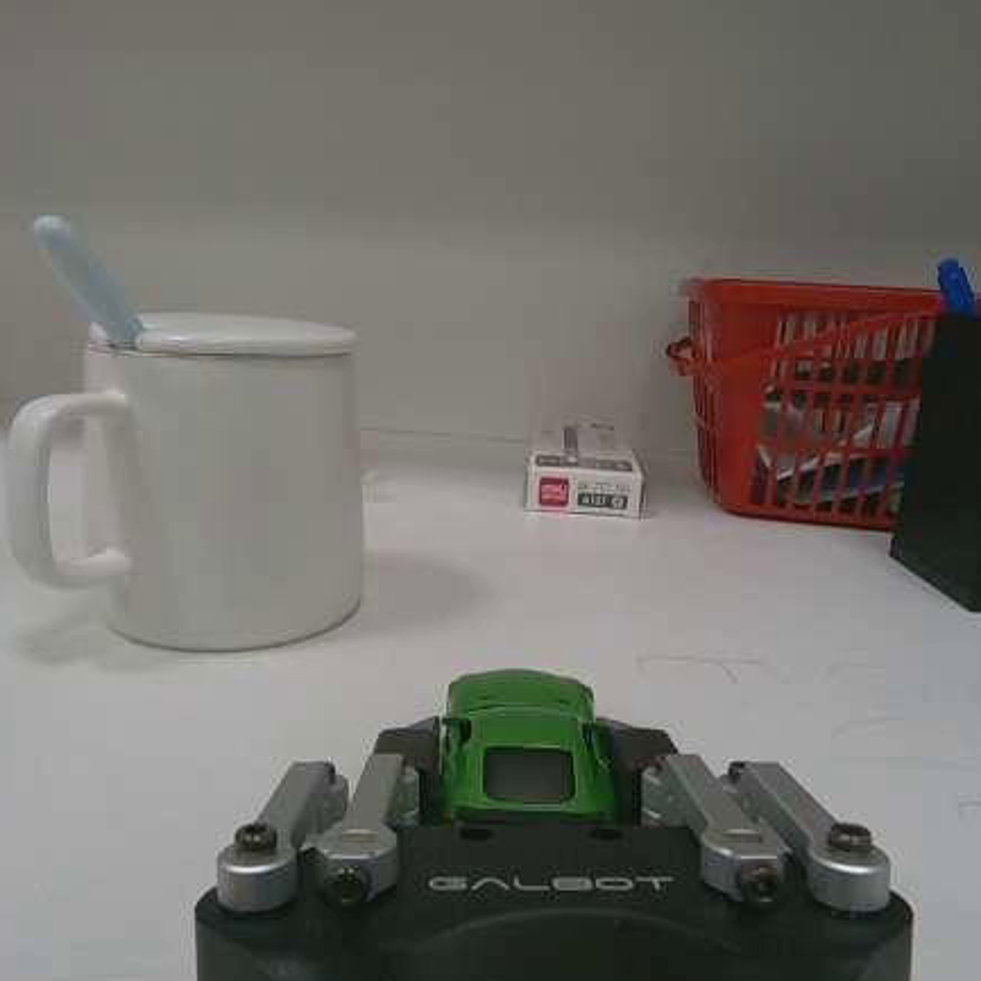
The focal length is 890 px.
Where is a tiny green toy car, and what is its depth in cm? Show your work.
Pixel: (524, 748)
Opposite edges: (442, 743), (605, 746)
Size in pixels = √((605 − 442)² + (746 − 743)²) = 163 px
Real size ≈ 3.5 cm
Distance from the camera = focal length × real size ÷ size in pixels = 890 × 3.5 ÷ 163 = 19.1 cm
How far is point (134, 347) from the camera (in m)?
0.246
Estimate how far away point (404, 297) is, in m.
0.608
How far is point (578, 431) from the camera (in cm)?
53.8
